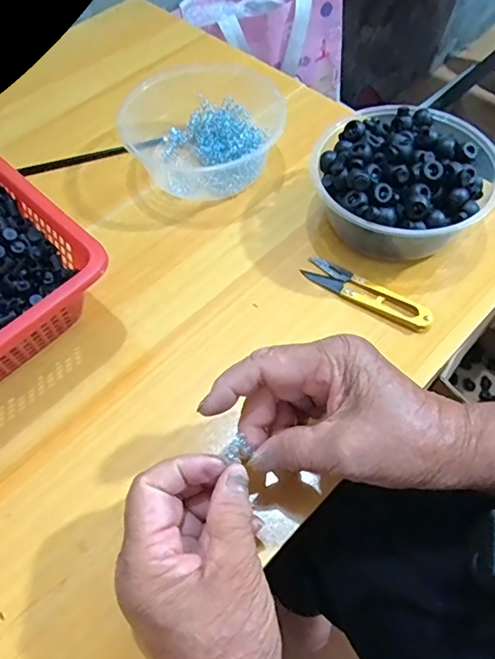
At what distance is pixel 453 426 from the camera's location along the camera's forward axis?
24.7 centimetres

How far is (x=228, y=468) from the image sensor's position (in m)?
0.265

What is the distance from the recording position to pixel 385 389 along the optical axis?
0.817 feet

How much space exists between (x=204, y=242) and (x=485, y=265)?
0.231 metres

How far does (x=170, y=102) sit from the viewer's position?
0.465m

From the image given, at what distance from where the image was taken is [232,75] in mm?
459

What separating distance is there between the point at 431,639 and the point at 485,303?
9.17 inches

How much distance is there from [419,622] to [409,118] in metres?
0.365

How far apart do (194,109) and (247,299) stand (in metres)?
0.219

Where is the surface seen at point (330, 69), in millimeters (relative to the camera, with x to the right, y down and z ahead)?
(123, -384, 725)

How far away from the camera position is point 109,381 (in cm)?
35.8

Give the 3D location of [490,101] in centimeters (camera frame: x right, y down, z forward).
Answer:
(61.7, -58.1, 125.0)

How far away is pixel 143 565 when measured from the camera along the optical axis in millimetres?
229

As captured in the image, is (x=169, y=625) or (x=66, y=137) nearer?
(x=169, y=625)

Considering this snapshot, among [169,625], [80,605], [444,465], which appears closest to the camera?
[169,625]

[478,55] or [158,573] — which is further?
[478,55]

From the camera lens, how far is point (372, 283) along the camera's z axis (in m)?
0.386

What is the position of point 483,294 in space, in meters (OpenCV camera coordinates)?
(0.183, -0.027, 0.382)

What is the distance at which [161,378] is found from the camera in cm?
35.7

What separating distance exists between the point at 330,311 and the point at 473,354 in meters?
0.631

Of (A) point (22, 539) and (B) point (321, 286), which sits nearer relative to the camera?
(A) point (22, 539)

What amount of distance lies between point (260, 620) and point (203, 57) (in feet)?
1.814

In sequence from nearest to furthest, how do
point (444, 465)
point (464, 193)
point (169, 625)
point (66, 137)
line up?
point (169, 625) < point (444, 465) < point (464, 193) < point (66, 137)
